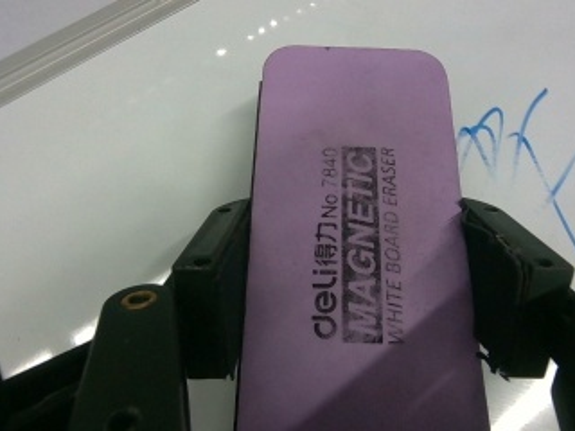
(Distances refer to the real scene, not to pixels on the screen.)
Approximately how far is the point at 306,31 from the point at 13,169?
112 millimetres

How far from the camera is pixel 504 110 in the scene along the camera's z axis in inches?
5.13

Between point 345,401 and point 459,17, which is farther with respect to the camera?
point 459,17

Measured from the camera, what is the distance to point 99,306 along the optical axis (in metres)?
0.118

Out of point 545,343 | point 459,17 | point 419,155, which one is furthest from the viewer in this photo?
point 459,17

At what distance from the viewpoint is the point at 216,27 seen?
0.150 metres

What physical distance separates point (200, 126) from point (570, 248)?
12.5 centimetres

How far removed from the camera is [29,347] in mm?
115

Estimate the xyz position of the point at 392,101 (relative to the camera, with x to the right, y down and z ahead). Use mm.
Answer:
(25, -28, 93)

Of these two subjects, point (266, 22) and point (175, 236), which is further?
point (266, 22)

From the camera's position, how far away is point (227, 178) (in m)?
0.129

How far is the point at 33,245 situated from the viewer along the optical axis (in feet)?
0.413

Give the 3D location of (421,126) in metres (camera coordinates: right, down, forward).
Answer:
(0.032, -0.021, 0.090)

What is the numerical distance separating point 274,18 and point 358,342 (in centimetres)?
12.6

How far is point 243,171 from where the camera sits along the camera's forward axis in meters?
0.129

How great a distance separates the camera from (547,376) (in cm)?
10.1

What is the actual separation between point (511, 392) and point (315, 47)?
0.344 ft

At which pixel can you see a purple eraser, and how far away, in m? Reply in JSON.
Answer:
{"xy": [353, 207], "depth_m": 0.084}
